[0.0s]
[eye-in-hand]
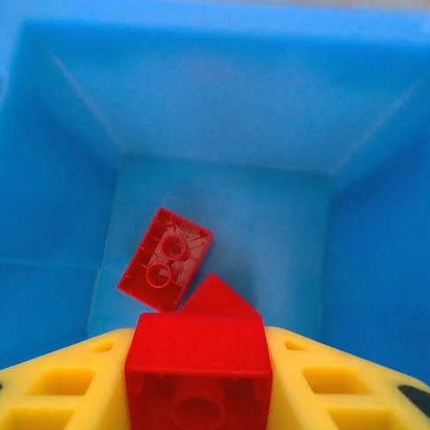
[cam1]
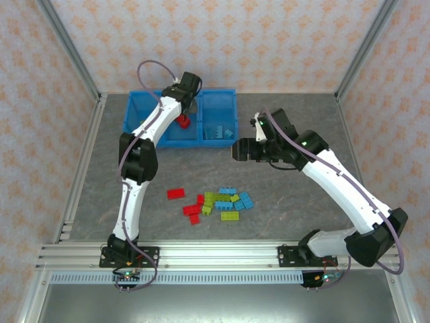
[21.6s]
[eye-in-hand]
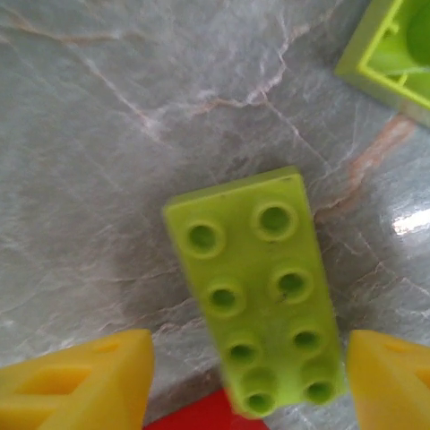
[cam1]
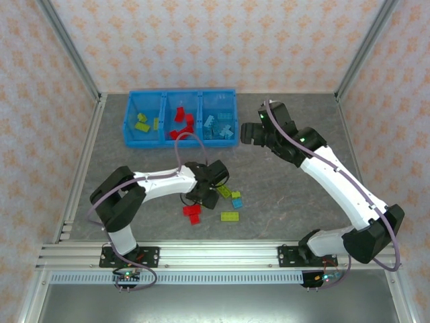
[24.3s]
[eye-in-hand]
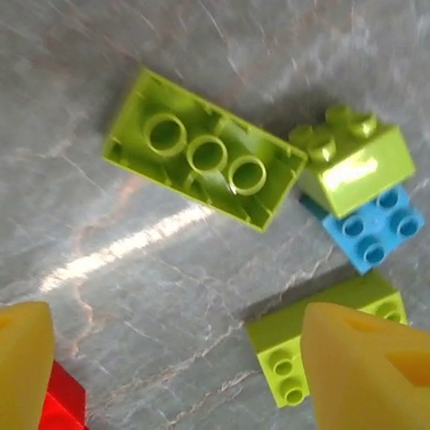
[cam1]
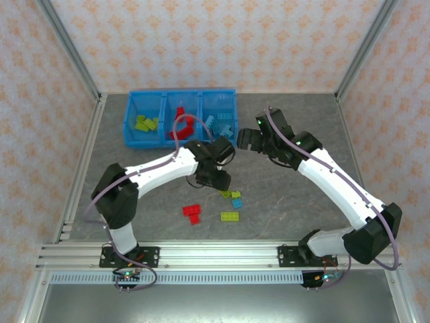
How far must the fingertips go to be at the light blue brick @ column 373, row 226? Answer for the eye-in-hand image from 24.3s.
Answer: The light blue brick @ column 373, row 226 is 106 mm away.
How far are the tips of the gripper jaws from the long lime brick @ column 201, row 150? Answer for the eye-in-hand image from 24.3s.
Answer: 71 mm in a straight line.
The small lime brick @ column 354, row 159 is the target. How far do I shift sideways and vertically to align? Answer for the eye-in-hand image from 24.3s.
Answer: 58 mm to the right and 7 mm up.
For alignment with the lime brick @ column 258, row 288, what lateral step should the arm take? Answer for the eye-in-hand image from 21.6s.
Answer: Probably 2 mm to the right.
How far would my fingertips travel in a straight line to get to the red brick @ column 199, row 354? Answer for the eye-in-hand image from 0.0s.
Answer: It measures 19 mm.
